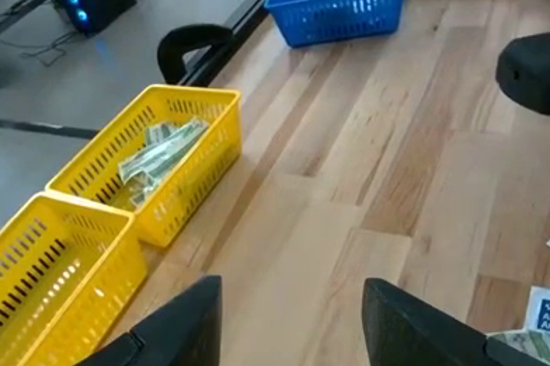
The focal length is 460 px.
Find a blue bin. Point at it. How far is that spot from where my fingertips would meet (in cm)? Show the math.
Where the fingertips would meet: pixel (297, 308), depth ≈ 11.0 cm
Blue bin: pixel (326, 11), depth ≈ 50.9 cm
Ahead = object depth - fingertip depth = 50.9 - 11.0 = 39.9 cm
Right of the fingertips ≈ 7.0 cm
Down from the fingertips ≈ -26.3 cm
Distance = sqrt(ahead^2 + right^2 + down^2) = sqrt(39.9^2 + 7.0^2 + (-26.3)^2) = 48.3 cm
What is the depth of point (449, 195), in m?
0.332
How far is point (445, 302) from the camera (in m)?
0.277
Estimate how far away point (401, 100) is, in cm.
42.4
